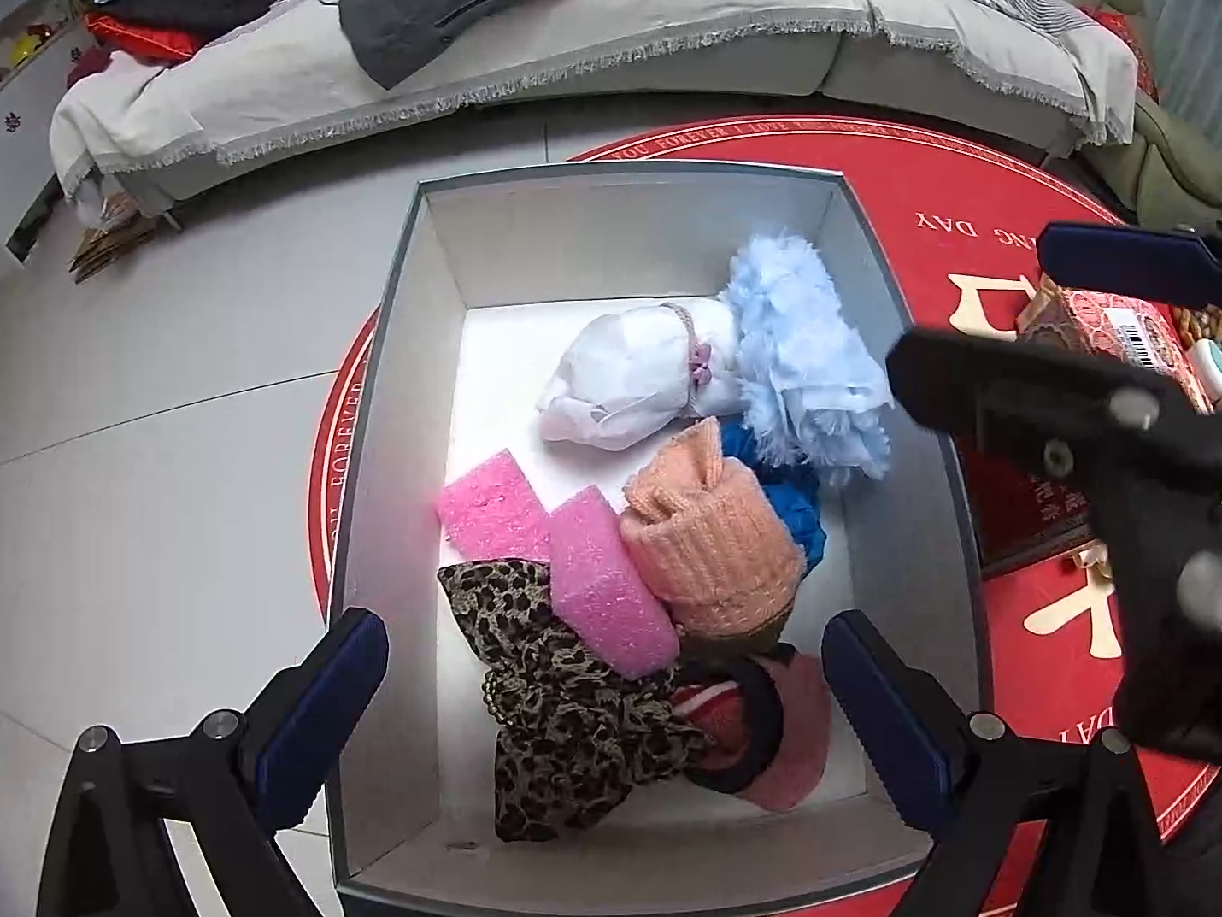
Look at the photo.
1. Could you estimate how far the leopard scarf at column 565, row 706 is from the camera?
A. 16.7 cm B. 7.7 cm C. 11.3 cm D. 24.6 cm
A
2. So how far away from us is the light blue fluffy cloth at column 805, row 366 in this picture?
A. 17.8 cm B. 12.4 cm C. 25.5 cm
A
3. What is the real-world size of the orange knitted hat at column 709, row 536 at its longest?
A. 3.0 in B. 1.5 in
A
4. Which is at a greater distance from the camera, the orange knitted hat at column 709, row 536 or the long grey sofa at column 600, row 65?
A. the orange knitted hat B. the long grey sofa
B
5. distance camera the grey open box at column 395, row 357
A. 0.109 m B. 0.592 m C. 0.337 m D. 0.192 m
D
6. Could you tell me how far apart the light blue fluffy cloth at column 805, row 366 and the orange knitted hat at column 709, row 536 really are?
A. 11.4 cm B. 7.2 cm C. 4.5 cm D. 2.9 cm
B
